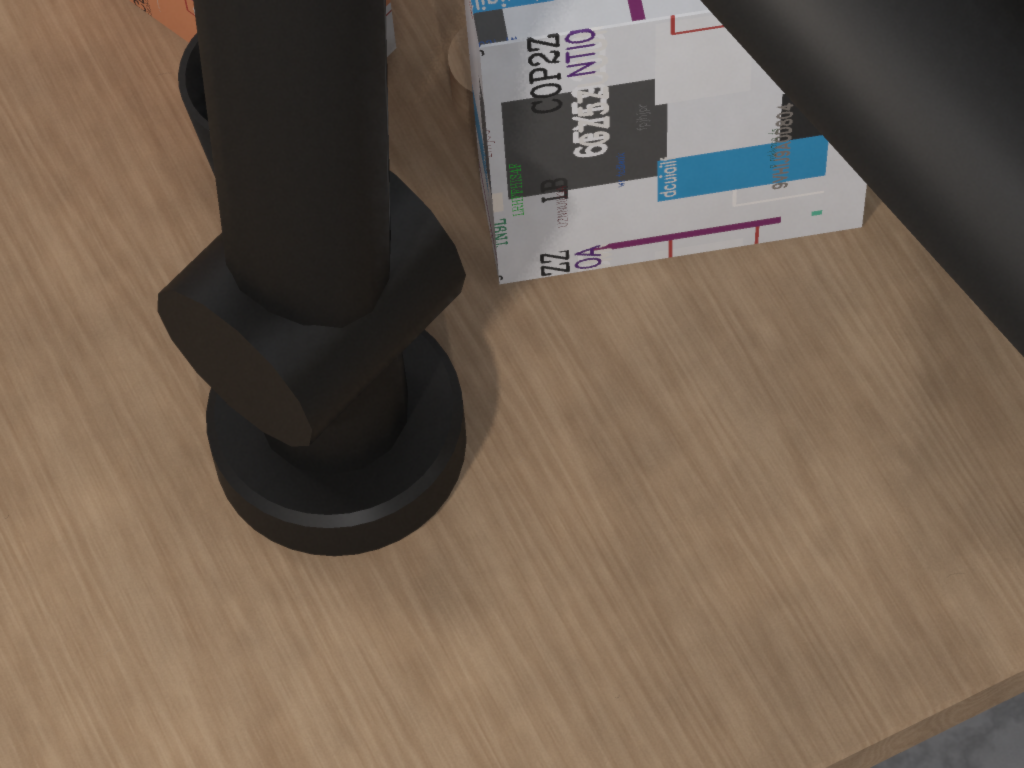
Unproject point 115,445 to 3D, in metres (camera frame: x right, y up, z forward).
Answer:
(-0.169, -0.026, 1.337)

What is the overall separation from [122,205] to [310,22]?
0.428 metres

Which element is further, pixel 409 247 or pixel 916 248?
pixel 916 248

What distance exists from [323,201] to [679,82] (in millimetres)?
216

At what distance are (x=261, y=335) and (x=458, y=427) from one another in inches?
6.04

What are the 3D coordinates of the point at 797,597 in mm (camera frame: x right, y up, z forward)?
(118, -88, 1291)

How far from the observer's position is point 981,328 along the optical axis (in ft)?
4.422

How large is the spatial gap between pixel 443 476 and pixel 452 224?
0.460 ft

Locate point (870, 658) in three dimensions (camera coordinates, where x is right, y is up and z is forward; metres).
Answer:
(0.146, -0.112, 1.277)

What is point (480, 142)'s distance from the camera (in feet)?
4.367

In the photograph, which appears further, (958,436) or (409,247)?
(958,436)

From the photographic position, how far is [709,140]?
1292mm

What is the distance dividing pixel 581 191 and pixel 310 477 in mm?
165

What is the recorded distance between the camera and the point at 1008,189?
75.7 centimetres

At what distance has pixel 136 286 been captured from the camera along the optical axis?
4.510 feet

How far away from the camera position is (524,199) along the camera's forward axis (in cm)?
130.9

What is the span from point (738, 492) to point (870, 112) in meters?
0.568

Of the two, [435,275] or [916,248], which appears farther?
[916,248]

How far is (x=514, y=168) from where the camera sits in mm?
1287

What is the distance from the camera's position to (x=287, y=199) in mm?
1085

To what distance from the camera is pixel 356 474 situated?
128.7 centimetres
